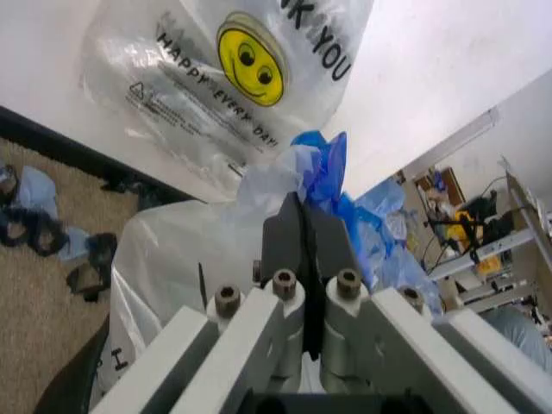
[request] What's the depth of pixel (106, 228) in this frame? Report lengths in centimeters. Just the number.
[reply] 52.1
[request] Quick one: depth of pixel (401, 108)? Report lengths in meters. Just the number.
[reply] 0.567
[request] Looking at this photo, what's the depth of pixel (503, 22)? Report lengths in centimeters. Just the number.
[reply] 46.8
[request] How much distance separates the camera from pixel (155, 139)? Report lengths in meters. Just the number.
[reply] 0.404
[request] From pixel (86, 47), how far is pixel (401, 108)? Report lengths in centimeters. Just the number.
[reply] 53.8
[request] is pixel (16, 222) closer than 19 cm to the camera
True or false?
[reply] False
